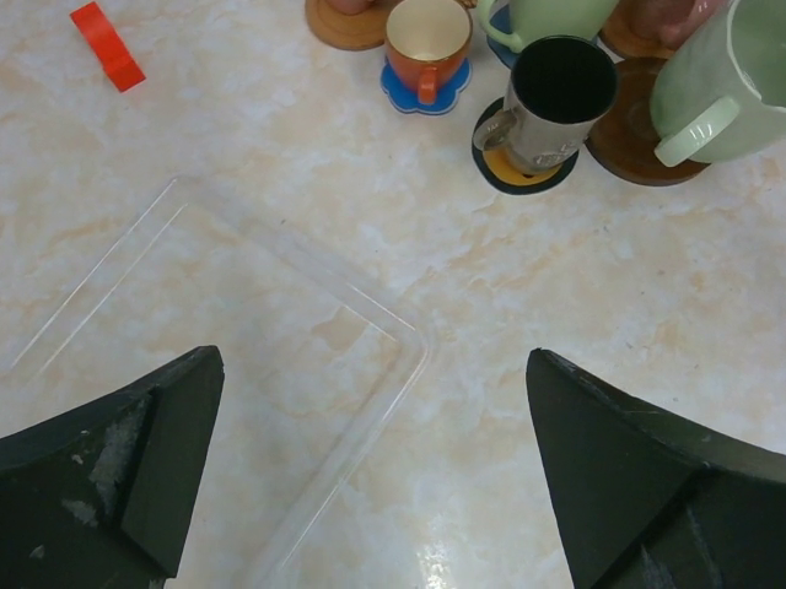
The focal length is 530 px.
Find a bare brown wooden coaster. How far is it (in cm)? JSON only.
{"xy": [355, 33], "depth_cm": 44.8}
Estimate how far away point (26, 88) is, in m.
0.46
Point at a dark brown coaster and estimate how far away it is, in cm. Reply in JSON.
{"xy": [623, 141], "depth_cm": 40.4}
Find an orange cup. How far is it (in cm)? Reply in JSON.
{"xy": [428, 23], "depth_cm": 38.3}
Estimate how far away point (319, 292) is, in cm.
39.3
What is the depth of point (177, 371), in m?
0.12
